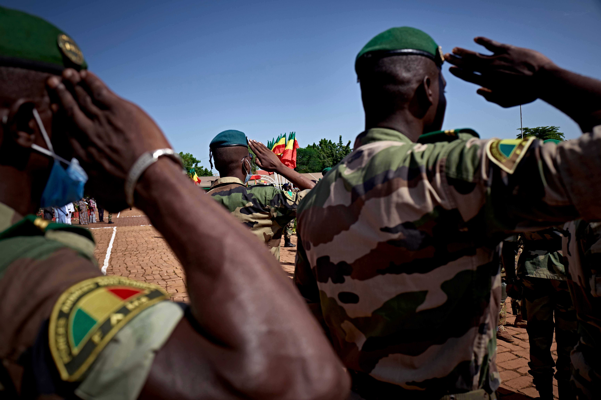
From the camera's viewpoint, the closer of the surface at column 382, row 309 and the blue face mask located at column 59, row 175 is the blue face mask located at column 59, row 175.
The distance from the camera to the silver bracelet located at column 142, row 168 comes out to 20 inches.
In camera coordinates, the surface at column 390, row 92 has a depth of 37 inches.
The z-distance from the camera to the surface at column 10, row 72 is 23 inches.
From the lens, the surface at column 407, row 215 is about 31 inches away.
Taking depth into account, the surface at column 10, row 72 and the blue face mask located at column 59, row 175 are 6 inches apart.
